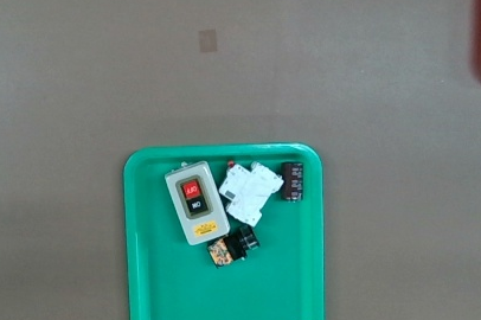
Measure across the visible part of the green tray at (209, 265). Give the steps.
True size ≈ 26.8 cm
Opposite edges: (127, 268), (324, 261)
Size in pixels = √((324 - 127)² + (268 - 261)²) = 197 px
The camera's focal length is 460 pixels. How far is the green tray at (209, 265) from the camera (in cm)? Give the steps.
Depth = focal length × true size / size in pixels = 460 × 26.8 / 197 = 62.6 cm
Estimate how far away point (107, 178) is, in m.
0.635
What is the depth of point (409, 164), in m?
0.632
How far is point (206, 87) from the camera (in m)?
0.624
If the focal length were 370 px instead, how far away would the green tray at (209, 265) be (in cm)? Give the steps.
Depth = focal length × true size / size in pixels = 370 × 26.8 / 197 = 50.3 cm
